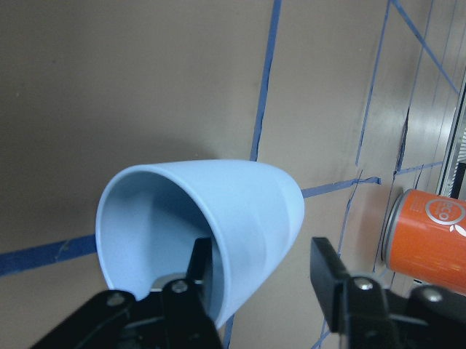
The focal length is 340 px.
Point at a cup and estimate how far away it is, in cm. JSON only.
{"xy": [243, 203], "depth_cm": 14.6}
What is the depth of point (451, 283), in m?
0.63
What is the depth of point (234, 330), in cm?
29.9
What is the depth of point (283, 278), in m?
0.36
